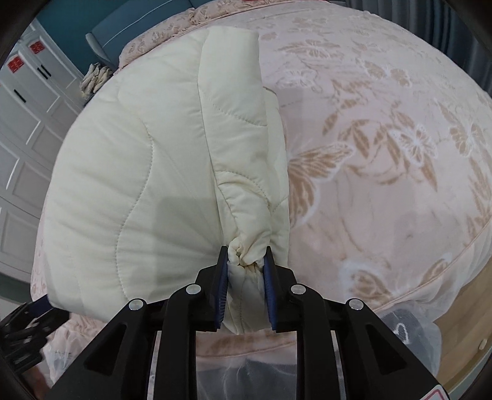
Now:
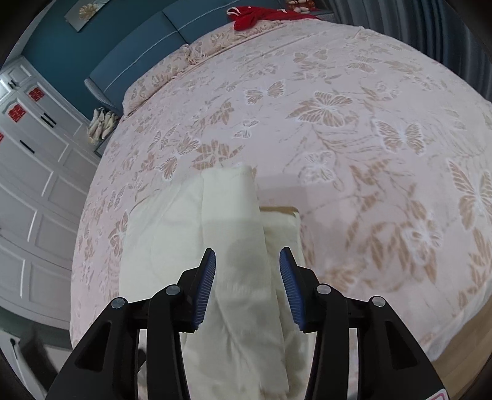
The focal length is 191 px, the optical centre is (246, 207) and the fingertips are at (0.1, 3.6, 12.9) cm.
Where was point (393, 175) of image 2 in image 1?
[376, 91]
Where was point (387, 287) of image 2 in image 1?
[378, 178]
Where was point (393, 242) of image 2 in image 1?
[379, 136]
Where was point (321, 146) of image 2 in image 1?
[303, 66]
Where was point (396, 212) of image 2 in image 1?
[380, 115]
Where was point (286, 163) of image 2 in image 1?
[266, 76]
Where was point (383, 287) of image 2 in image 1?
[372, 176]
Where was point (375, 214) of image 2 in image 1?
[357, 113]
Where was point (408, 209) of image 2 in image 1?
[393, 115]
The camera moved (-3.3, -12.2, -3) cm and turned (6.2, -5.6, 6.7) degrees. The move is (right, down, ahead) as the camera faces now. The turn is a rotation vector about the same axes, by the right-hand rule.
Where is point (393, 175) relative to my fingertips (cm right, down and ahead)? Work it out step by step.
Match in image 1: (376, 91)
Lens distortion: too large to triangulate
Estimated depth ~ 22.1 cm
Right of the camera ~ 21.9 cm
Down from the camera ~ -4.7 cm
Offset = (right, down, depth) - fingertips = (21.9, -4.7, 22.1) - (0.1, 3.6, 12.9) = (21.8, -8.3, 9.2) cm
Would the fingertips close on that exact spot? no
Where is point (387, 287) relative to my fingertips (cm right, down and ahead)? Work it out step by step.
Match in image 1: (378, 178)
Lens distortion: too large to triangulate
Estimated depth ~ 16.6 cm
Right of the camera ~ 16.7 cm
Down from the camera ~ 9.5 cm
Offset = (right, down, depth) - fingertips = (16.7, 9.5, 16.6) - (0.1, 3.6, 12.9) = (16.6, 5.9, 3.7) cm
Would the fingertips close on that exact spot? no
